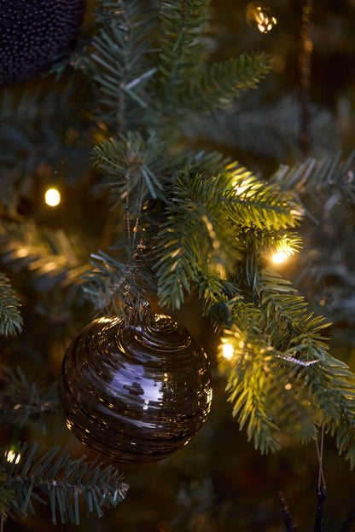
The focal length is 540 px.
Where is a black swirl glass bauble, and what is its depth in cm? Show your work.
Position in the image: (135, 388)
Edges: (60, 386), (210, 388)
Apparent span = √((210 - 60)² + (388 - 386)²) = 150 px
True span ≈ 7.9 cm
Depth = focal length · true span / apparent span = 540 · 7.9 / 150 = 28.4 cm
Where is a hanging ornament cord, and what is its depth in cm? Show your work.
Position in the image: (133, 252)
Edges: (128, 176), (133, 314)
Apparent span = √((133 - 128)² + (314 - 176)²) = 138 px
True span ≈ 7.5 cm
Depth = focal length · true span / apparent span = 540 · 7.5 / 138 = 29.3 cm
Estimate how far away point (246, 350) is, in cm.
26.7
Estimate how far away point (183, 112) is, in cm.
37.5
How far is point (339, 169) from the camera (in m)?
0.362
